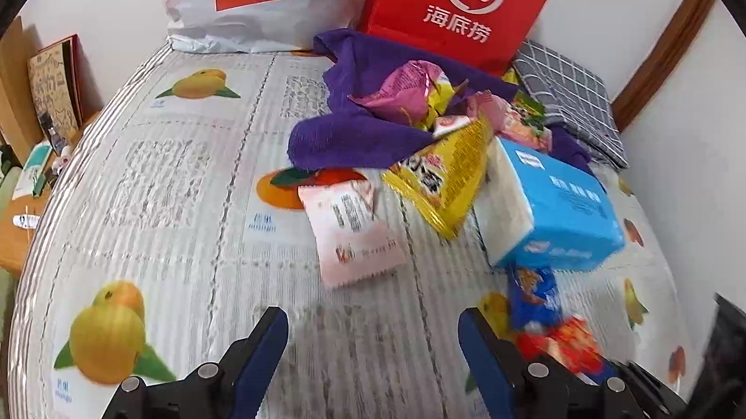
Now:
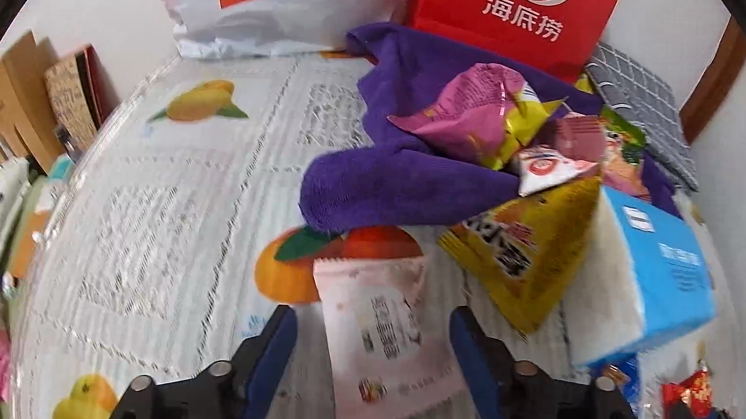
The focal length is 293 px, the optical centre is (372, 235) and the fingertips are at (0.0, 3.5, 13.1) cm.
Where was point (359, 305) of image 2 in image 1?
[333, 203]
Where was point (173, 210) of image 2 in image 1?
[190, 155]
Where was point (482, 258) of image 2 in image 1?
[411, 185]
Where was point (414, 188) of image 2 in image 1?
[365, 141]
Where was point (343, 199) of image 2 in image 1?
[317, 148]
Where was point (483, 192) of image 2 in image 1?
[410, 143]
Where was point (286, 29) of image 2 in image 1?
[266, 31]
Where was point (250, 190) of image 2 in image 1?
[248, 144]
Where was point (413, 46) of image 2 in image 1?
[366, 48]
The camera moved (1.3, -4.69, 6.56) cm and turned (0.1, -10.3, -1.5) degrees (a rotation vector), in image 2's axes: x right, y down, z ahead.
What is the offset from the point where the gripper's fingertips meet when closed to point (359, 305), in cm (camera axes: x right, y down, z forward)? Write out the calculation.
In image 1: (333, 203)
Lens distortion: small
Corrected for the turn = (333, 203) rotated by (-0.1, 10.3, 1.5) degrees = (387, 203)
Disparity in y = 203 - 305 = -102 px
Pixels from centre = 203 - 235 = -32 px
Depth = (focal length * move down - pixels from centre * move ahead) / disparity = (293 * (-4.69) - (-32) * 6.56) / (-102) = (-1374.17 - (-209.92)) / (-102) = -1164.25 / (-102) = 11.4 cm
Right of the camera = (x - centre x) * depth / focal length = (359 - 372) * 11.4 / 293 = -0.5 cm
Down from the camera = (y - centre y) * depth / focal length = (305 - 235) * 11.4 / 293 = 2.7 cm
Offset = (right, down, depth) - fingertips = (-0.5, 2.7, 11.4) - (0.0, 3.5, 13.1) = (-0.5, -0.8, -1.7) cm
If I closed now, would that point be between the fingertips? maybe
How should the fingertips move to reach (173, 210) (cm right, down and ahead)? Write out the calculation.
In image 1: (190, 155)
Lens distortion: large, but it mostly cancels out here
Corrected for the turn = (190, 155) rotated by (-0.1, 10.3, 1.5) degrees = (258, 159)
Disparity in x = 258 - 173 = 85 px
Pixels from centre = 258 - 372 = -114 px
Depth = (focal length * move right - pixels from centre * move ahead) / disparity = (293 * 1.3 - (-114) * 6.56) / 85 = (380.9 - (-747.84)) / 85 = 1128.74 / 85 = 13.3 cm
Right of the camera: about -10.9 cm
Down from the camera: about -1.4 cm
Offset = (right, down, depth) - fingertips = (-10.9, -1.4, 13.3) - (0.0, 3.5, 13.1) = (-10.9, -4.9, 0.2) cm
If I closed now, would that point be between the fingertips? no
